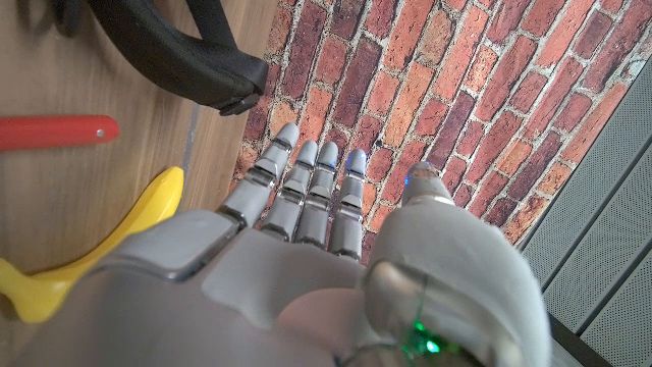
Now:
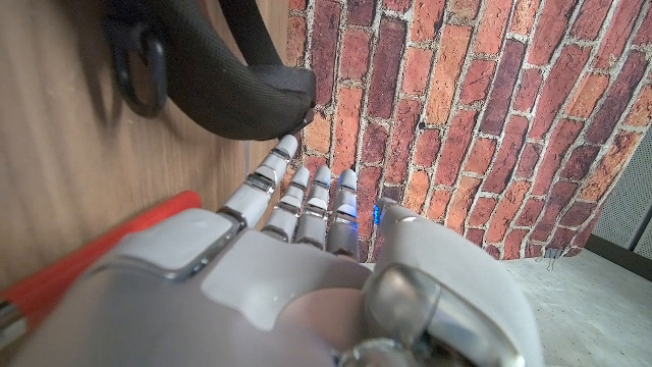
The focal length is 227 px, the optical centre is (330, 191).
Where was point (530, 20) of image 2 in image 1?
[481, 81]
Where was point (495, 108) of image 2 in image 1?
[442, 146]
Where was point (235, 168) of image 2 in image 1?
[177, 122]
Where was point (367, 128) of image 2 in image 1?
[330, 131]
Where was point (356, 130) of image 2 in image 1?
[319, 130]
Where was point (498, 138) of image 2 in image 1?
[440, 172]
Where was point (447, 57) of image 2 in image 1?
[410, 90]
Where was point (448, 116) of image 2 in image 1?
[402, 142]
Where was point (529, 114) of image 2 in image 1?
[468, 159]
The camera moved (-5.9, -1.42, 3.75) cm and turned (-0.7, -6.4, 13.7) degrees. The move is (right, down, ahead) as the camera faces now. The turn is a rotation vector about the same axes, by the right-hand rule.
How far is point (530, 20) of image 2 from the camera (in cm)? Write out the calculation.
In image 1: (481, 81)
Lens distortion: small, but non-square pixels can throw off triangulation
Depth by eye: about 47.8 cm
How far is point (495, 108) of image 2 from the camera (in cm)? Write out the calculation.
In image 1: (442, 146)
Lens distortion: small
Corrected for the turn = (442, 146) rotated by (0.7, 6.4, -13.7) degrees = (460, 110)
Shift in x = 460 - 495 = -35 px
Pixels from centre = 460 - 330 = 130 px
Depth = (focal length * move right - pixels from centre * move ahead) / shift = (227 * (-5.9) - 130 * 3.75) / (-35) = (-1339.3 - 487.5) / (-35) = -1826.8 / (-35) = 52.2 cm
